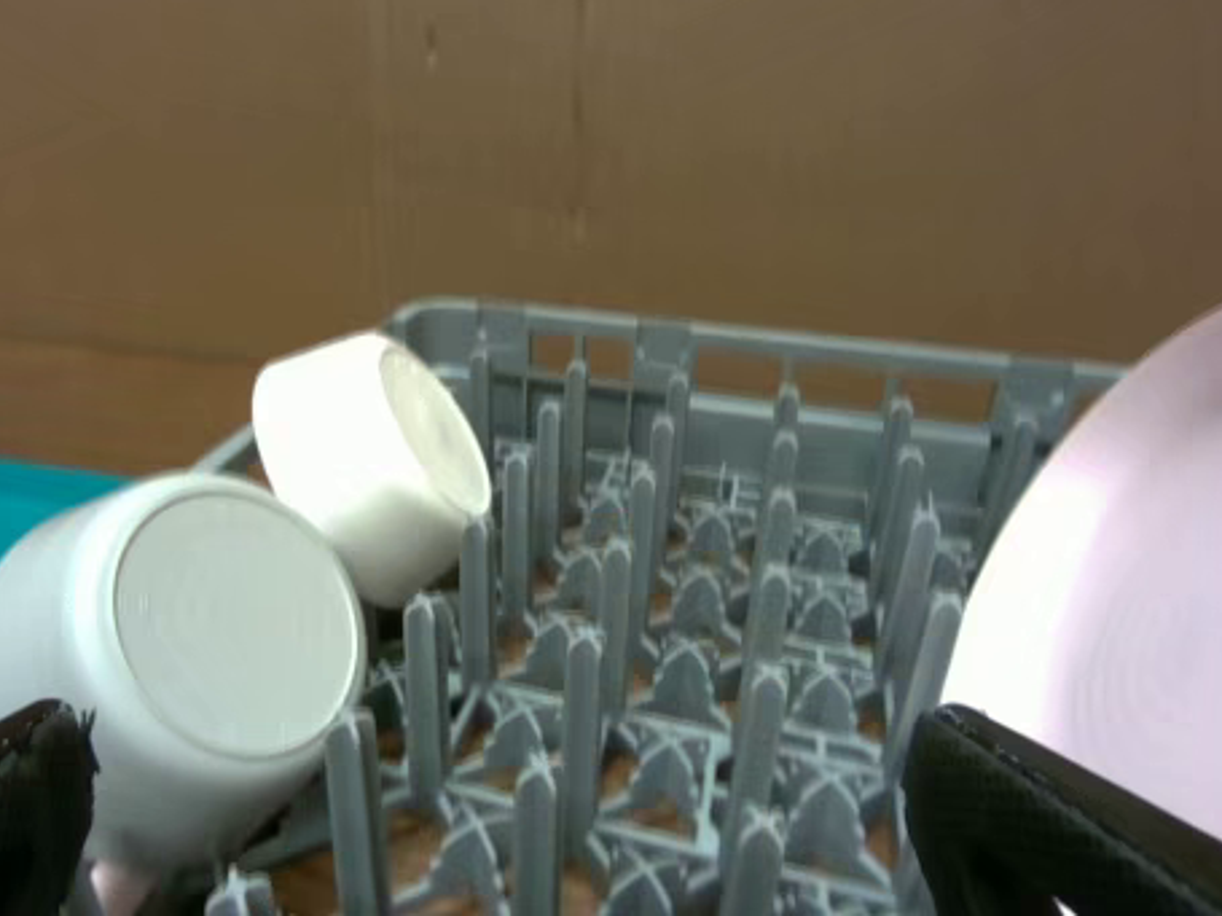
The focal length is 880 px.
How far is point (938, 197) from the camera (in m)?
0.529
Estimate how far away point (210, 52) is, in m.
0.626
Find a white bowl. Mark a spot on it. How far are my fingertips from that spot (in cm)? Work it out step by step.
Where the fingertips would meet: at (495, 748), depth ≈ 9.5 cm
White bowl: at (197, 632), depth ≈ 24.3 cm
Ahead = object depth − fingertip depth = 24.3 − 9.5 = 14.8 cm
Right of the fingertips ≈ -8.4 cm
Down from the fingertips ≈ 2.2 cm
Straight-line distance = √(ahead² + right² + down²) = √(14.8² + (-8.4)² + 2.2²) = 17.2 cm
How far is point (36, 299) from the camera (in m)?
0.768
